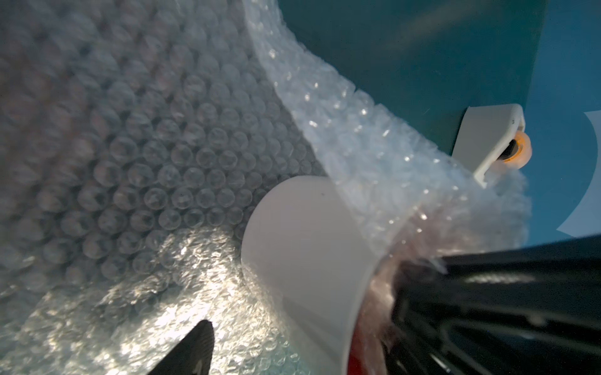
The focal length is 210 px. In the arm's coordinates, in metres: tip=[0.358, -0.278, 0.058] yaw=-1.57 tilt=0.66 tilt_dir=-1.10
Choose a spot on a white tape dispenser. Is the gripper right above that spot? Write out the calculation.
White tape dispenser: pixel (488, 136)
Where the gripper would land: (258, 269)
Offset right in the picture ≈ 0.261 m
Offset up in the picture ≈ 0.083 m
Picture right, in the arm's axes = (cos(yaw), sin(yaw)) = (cos(-1.57), sin(-1.57)) = (0.001, -1.000)
Picture up, in the arm's axes = (-sin(yaw), cos(yaw)) = (1.000, 0.001)
Move = offset right * picture right + offset up * picture up = 0.261 * (0.001, -1.000) + 0.083 * (1.000, 0.001) = (0.083, -0.261) m
Goal = tip + move = (0.358, -0.278) + (0.083, -0.261) = (0.441, -0.539) m
Distance to move = sqrt(0.083^2 + (-0.261)^2) = 0.274 m
Lined up (within 0.02 m)? 0.274 >= 0.02, so no
